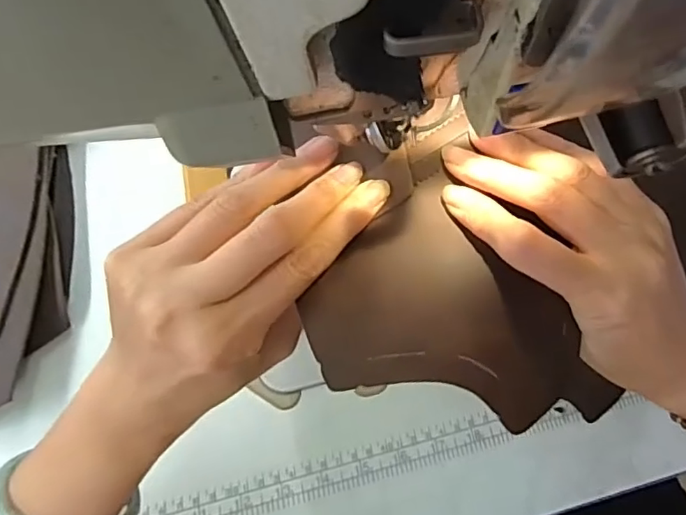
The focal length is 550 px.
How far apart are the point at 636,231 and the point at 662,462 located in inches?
8.75

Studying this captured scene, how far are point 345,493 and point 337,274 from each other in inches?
8.20

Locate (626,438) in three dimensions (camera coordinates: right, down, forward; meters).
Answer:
(0.190, 0.120, 0.354)

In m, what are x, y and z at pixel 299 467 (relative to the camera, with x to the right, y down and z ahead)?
(-0.023, 0.132, 0.383)

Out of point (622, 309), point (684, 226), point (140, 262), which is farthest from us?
point (684, 226)

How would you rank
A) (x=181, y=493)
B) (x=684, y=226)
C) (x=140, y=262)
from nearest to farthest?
(x=140, y=262) < (x=684, y=226) < (x=181, y=493)

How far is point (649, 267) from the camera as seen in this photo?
192mm

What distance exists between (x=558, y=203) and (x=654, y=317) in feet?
0.191

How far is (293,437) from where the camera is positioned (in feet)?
1.275

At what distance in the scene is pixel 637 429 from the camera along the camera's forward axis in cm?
35.3

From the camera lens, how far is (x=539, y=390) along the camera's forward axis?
19.8 centimetres

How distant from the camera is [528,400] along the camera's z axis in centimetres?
19.7

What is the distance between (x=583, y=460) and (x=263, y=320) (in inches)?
10.25

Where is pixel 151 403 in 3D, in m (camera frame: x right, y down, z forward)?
(-0.071, 0.055, 0.239)

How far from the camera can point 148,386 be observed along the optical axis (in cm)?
23.5

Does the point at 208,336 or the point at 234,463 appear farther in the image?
the point at 234,463

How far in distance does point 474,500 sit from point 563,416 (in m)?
0.079

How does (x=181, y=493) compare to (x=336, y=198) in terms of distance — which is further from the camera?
(x=181, y=493)

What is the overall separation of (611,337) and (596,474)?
0.190 meters

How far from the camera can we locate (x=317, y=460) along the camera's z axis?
0.383 meters

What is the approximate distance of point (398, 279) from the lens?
216 mm

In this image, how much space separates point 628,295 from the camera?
192mm

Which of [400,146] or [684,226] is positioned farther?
[684,226]
